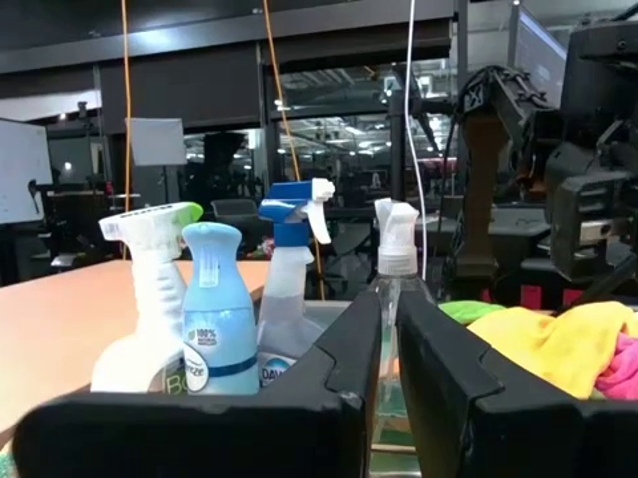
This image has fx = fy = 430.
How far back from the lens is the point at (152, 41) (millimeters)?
3512 millimeters.
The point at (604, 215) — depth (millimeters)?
221 millimeters.
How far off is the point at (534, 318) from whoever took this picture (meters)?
0.514 meters.
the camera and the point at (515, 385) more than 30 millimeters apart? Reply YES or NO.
YES.
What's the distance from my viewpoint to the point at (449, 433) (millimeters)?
71 millimeters.
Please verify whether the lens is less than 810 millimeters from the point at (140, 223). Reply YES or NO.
YES.
